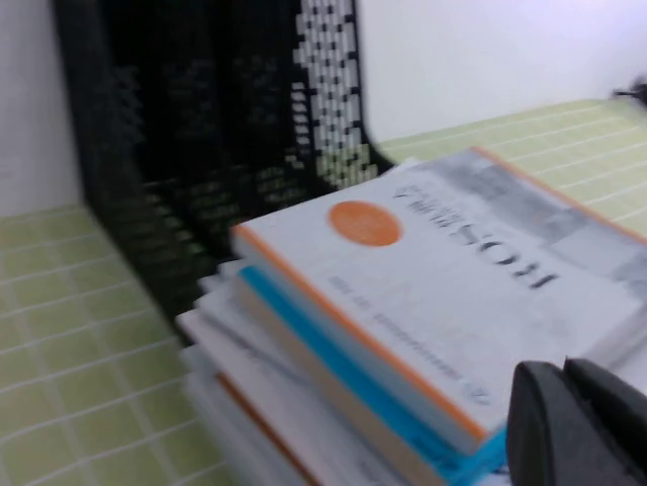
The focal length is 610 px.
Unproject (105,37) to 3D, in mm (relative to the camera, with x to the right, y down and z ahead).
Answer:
(-163, -156, 459)

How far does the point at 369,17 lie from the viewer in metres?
0.748

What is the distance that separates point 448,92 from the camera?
92.1 cm

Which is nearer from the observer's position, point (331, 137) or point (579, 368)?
point (579, 368)

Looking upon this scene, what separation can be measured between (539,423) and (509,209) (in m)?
0.405

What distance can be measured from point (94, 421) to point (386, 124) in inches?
23.16

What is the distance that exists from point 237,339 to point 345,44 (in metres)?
0.353

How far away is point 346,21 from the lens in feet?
1.969

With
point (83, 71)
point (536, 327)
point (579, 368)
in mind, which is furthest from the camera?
point (83, 71)

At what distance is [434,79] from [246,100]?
1.097ft

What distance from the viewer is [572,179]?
2.889ft

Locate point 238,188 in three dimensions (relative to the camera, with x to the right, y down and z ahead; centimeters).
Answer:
(-9.8, -6.7, 68.7)

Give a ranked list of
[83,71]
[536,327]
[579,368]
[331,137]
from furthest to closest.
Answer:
[331,137], [83,71], [536,327], [579,368]

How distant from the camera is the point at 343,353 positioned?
350 mm

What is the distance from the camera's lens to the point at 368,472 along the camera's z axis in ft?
1.089

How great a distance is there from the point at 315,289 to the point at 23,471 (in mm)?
229

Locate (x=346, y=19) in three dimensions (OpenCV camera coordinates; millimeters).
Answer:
(20, -222, 599)

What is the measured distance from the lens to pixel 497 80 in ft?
3.208

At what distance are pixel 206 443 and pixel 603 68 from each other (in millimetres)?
1038

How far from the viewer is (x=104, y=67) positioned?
1.549 feet

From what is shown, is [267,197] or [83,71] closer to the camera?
[83,71]

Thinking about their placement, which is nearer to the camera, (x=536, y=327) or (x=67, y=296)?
(x=536, y=327)

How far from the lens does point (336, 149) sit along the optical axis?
26.13 inches
